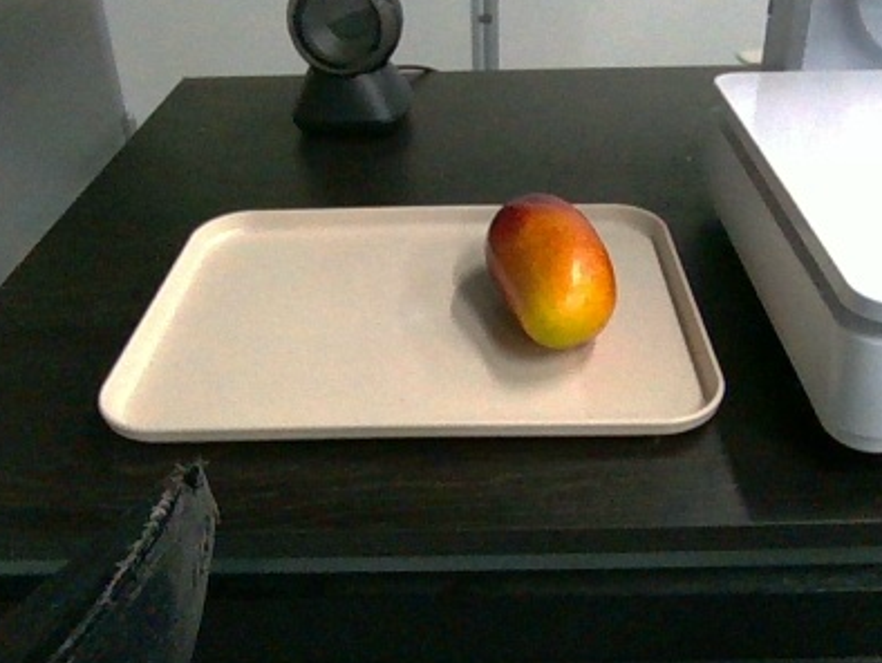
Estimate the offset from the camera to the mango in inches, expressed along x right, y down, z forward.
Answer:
(1.1, -0.2, 17.8)
